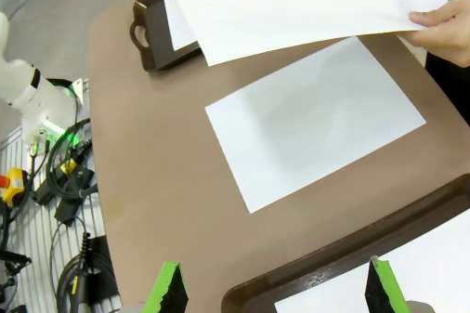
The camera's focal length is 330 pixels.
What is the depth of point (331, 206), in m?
0.452
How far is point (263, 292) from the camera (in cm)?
41.5
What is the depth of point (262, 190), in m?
0.481
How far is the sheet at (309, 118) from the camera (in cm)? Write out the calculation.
Real span ≈ 29.6 cm
Edges: (227, 160), (391, 78)
Span in the image = √((391 - 227)² + (160 - 78)²) = 183 px
Depth = focal length × real span / span in the image = 330 × 29.6 / 183 = 53.4 cm
